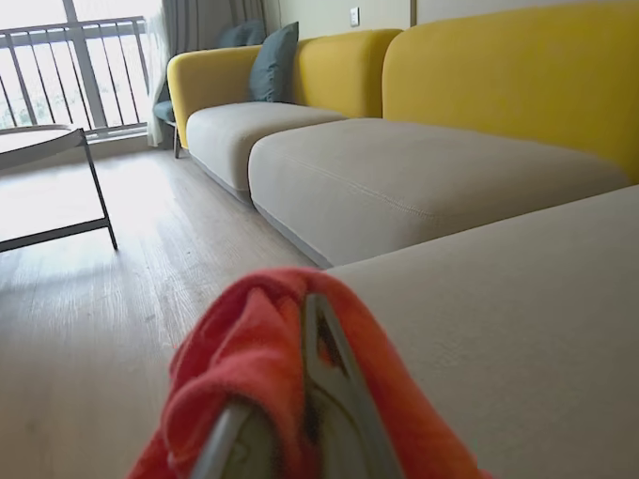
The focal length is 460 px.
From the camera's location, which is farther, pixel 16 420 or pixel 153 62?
pixel 153 62

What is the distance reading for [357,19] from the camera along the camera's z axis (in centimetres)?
240.1

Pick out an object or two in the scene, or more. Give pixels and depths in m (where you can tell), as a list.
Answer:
- seat [635,321]: 0.434 m
- red garment [249,357]
- yellow-backed sofa [570,66]: 1.060 m

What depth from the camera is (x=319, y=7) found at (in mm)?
2708

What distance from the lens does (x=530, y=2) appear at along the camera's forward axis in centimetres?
146.0

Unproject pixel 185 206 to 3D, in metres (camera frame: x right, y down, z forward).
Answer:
(-0.596, -0.149, 2.052)

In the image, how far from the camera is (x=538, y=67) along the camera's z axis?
3.746ft

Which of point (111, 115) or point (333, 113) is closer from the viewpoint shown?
point (333, 113)

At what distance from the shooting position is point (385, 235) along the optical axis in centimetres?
91.6

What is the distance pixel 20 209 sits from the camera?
2246mm

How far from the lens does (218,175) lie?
81.99 inches

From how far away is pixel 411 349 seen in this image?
42.6 cm

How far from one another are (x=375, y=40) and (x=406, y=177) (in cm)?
110.7

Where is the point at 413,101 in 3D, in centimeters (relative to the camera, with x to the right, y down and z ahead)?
(33.0, -48.0, 163.4)

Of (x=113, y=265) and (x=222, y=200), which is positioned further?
(x=222, y=200)

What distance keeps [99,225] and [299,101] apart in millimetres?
1248

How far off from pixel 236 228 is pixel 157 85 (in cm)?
216.9

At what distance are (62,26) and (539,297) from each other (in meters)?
3.726
